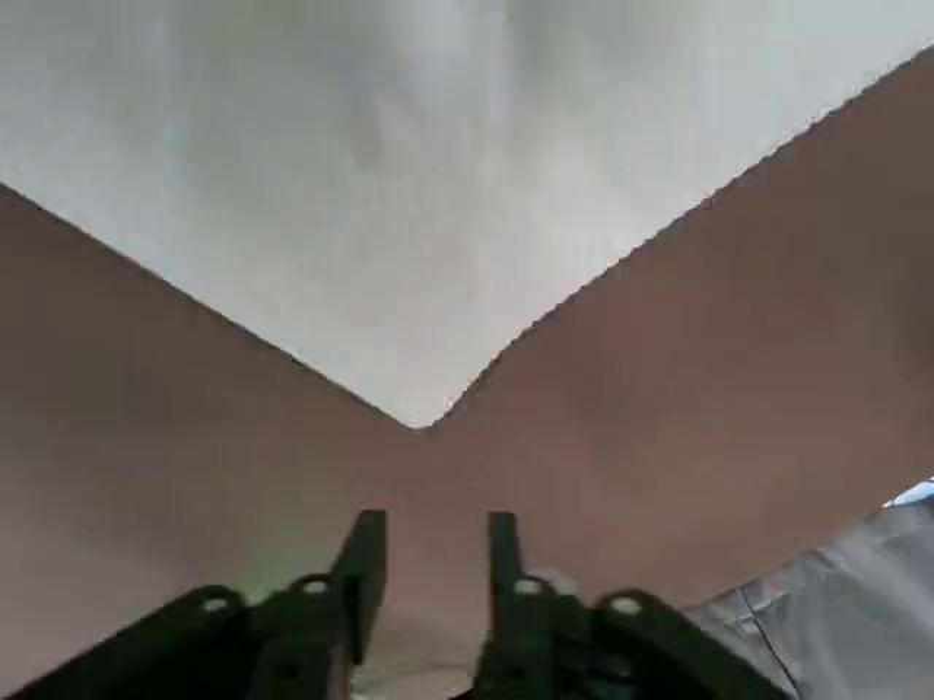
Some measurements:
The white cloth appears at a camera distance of 19.9 cm.
